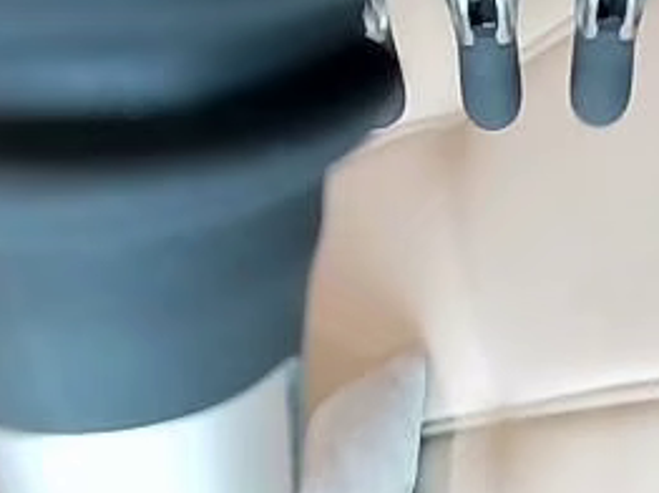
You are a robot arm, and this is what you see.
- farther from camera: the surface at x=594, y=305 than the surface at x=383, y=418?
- No.
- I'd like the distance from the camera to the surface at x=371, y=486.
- It's about 18 inches away.
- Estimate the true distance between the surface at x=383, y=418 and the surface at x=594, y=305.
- My estimate is 6 inches.
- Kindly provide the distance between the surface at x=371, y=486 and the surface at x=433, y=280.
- roughly 5 inches
